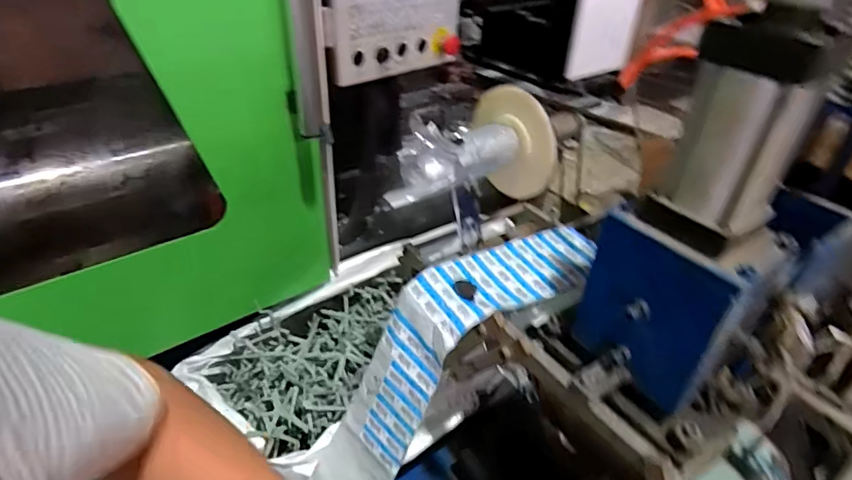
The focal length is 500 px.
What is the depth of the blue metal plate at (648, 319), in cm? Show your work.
Endpoints: (599, 225), (732, 300)
Physical span ≈ 14.1 cm
Span in pixels = √((732 − 599)² + (300 − 225)²) = 153 px
Depth = focal length × physical span / span in pixels = 500 × 14.1 / 153 = 46.1 cm
